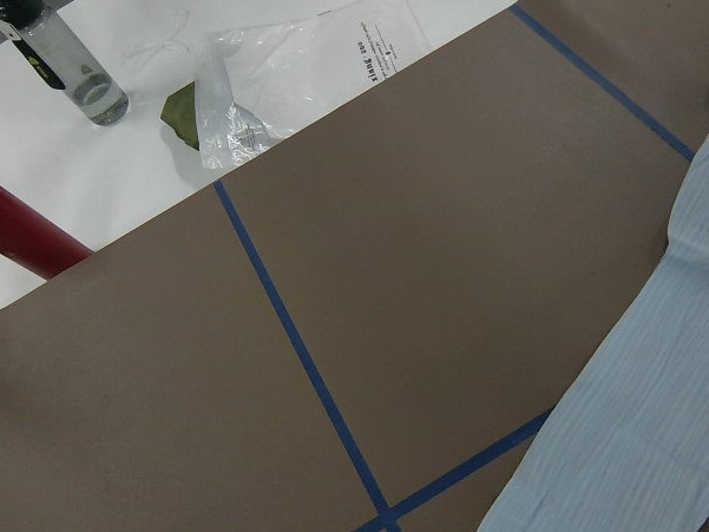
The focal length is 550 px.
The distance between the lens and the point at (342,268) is 53.9 cm.
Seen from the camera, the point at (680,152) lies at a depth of 51.0 cm.
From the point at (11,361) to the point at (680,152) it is 70.2 cm.
